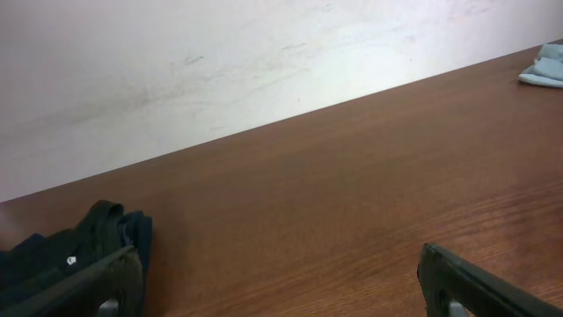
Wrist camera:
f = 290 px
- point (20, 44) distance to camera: 19.2 in
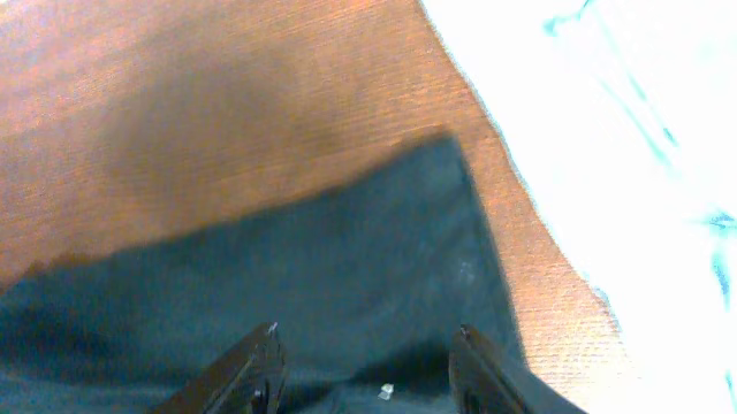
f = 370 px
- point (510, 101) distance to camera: 8.0 in
